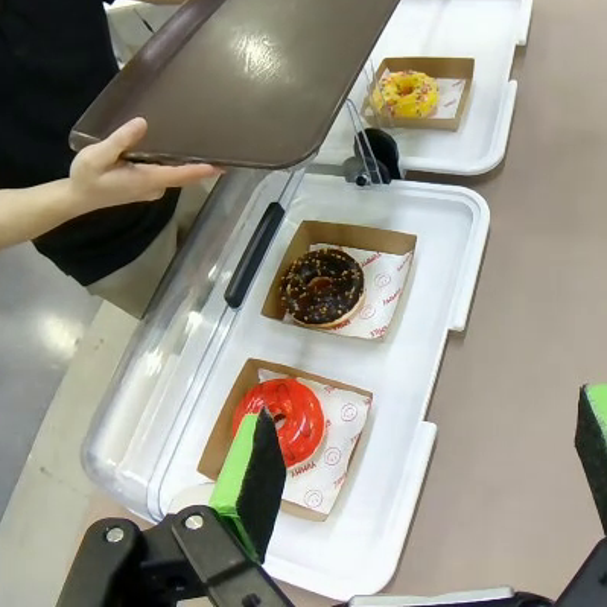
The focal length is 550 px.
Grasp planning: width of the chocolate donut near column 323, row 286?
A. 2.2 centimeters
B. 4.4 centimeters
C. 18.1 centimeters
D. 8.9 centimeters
D. 8.9 centimeters
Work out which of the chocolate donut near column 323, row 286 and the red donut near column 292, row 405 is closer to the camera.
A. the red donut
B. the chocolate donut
A. the red donut
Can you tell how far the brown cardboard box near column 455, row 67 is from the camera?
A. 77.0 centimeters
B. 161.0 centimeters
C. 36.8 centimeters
A. 77.0 centimeters
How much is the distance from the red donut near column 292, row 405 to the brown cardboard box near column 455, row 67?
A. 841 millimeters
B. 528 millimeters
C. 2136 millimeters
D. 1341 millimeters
B. 528 millimeters
